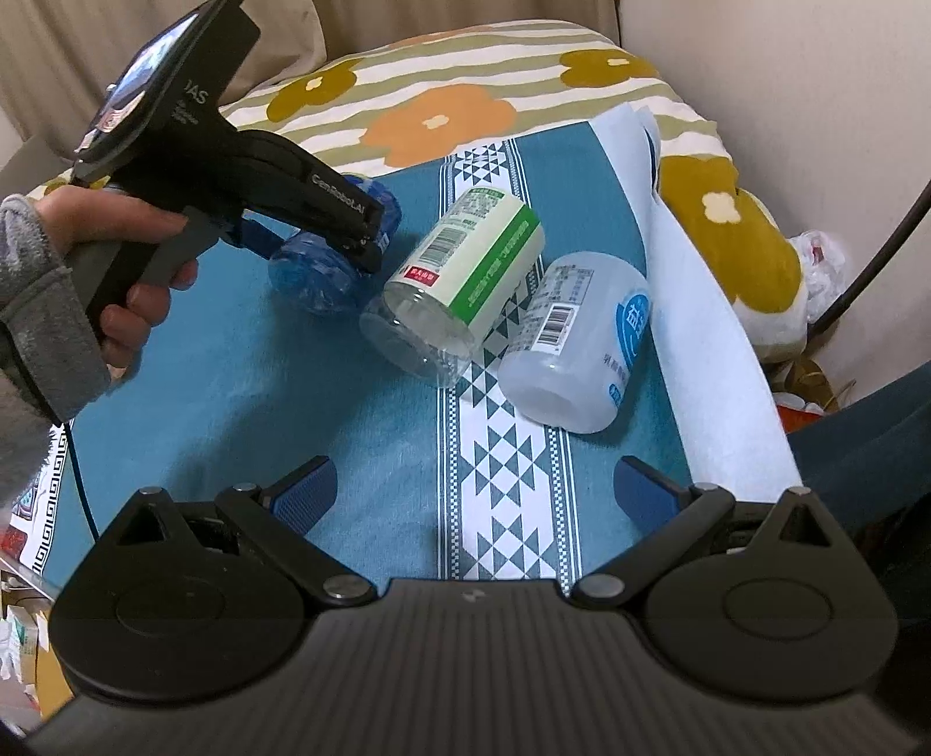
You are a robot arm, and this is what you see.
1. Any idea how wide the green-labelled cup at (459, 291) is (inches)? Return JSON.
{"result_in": 2.2}
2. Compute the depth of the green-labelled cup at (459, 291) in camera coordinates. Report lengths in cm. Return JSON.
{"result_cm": 21.0}
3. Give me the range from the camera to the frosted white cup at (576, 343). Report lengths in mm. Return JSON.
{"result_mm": 179}
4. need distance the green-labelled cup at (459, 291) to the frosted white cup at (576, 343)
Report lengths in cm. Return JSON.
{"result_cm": 6.4}
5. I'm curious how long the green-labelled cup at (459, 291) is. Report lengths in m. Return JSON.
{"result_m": 0.120}
